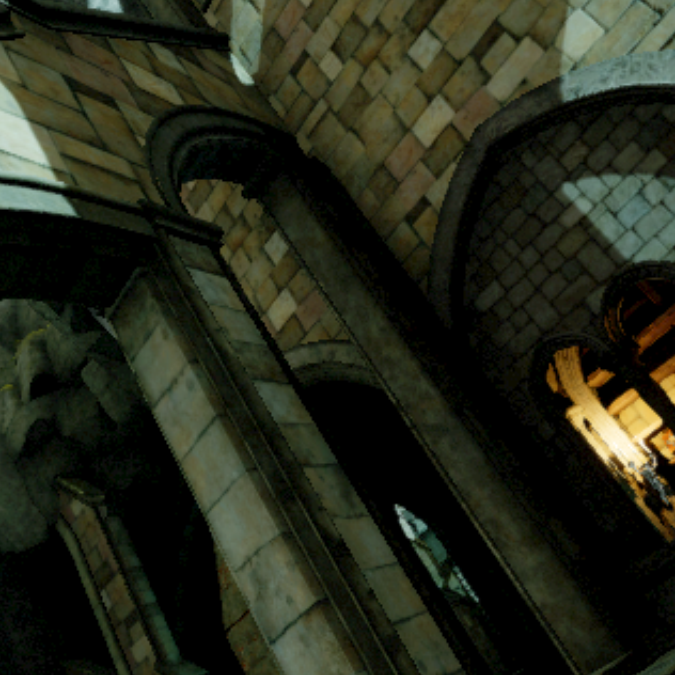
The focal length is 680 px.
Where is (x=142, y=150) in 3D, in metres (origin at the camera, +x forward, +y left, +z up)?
(6.31, 1.69, 1.53)

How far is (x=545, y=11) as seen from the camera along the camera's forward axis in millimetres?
8056

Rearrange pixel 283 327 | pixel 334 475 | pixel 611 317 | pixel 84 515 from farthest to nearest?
pixel 84 515 > pixel 283 327 > pixel 611 317 > pixel 334 475

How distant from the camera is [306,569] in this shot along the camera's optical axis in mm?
3829

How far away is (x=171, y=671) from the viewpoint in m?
17.8

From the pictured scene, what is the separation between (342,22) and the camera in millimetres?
9922

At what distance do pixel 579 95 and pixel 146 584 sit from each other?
1784cm

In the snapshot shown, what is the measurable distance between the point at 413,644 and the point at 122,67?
21.0 ft

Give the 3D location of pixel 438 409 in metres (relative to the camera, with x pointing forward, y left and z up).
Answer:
(6.96, -1.04, -0.78)

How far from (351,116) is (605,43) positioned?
10.7ft

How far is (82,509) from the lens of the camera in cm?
2156

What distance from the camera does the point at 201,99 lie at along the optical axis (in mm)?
8548

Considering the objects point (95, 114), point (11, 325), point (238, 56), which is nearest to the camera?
point (95, 114)

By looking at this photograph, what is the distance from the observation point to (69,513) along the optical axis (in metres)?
22.0

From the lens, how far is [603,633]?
5.58 metres

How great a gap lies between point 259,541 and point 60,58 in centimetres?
486

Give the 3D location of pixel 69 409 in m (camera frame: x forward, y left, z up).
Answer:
(23.05, 9.05, -2.59)

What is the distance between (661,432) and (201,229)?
7614 mm

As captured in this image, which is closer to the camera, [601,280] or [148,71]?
[601,280]

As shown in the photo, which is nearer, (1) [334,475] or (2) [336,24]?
(1) [334,475]

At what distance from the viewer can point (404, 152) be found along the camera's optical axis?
8.97 m

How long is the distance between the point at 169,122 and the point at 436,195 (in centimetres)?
313
